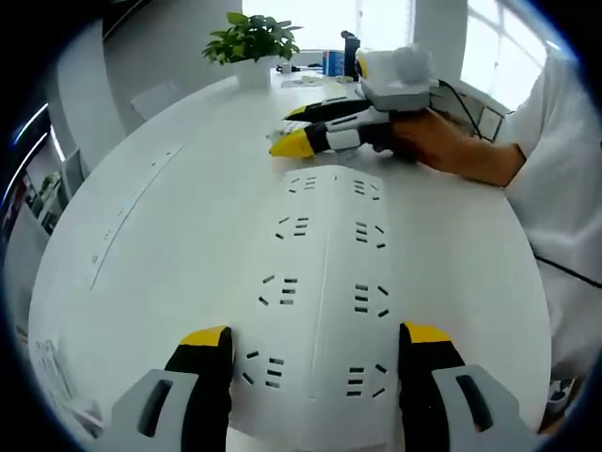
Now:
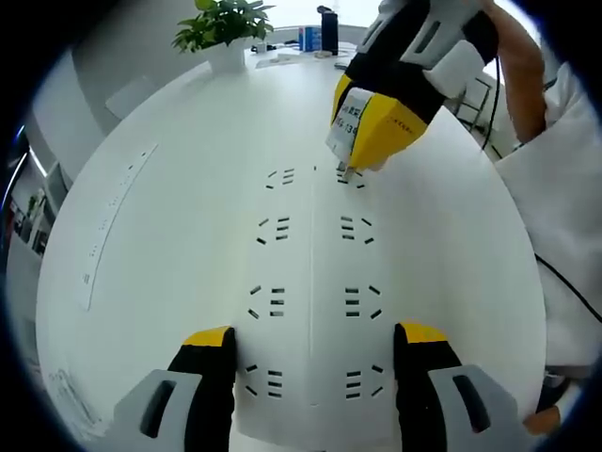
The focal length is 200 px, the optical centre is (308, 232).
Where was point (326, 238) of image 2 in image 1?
[341, 239]
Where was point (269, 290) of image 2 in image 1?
[282, 280]
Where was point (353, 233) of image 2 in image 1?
[366, 237]
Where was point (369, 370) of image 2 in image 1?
[372, 368]
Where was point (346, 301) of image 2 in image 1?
[355, 297]
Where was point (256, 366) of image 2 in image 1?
[257, 353]
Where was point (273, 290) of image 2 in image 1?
[285, 280]
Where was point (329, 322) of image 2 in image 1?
[337, 316]
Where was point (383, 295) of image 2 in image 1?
[391, 296]
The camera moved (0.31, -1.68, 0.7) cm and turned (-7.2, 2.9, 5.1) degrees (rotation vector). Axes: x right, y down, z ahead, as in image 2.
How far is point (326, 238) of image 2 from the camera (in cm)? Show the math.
Match in image 1: (341, 239)
Lens distortion: small
With the camera's turn undone = (341, 239) rotated by (7.2, -2.9, -5.1) degrees = (330, 211)
Parallax in y = 211 - 238 = -27 px
Pixels from centre = 211 - 232 = -21 px
Depth = (focal length * move down - pixels from centre * move ahead) / parallax = (200 * (-1.68) - (-21) * 0.7) / (-27) = (-336 - (-14.7)) / (-27) = -321.3 / (-27) = 11.9 cm
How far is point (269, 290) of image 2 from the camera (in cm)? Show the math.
Match in image 1: (282, 280)
Lens distortion: small
With the camera's turn undone = (282, 280) rotated by (7.2, -2.9, -5.1) degrees = (276, 257)
Parallax in y = 257 - 290 = -33 px
Pixels from centre = 257 - 232 = 25 px
Depth = (focal length * move down - pixels from centre * move ahead) / parallax = (200 * (-1.68) - 25 * 0.7) / (-33) = (-336 - 17.5) / (-33) = -353.5 / (-33) = 10.7 cm
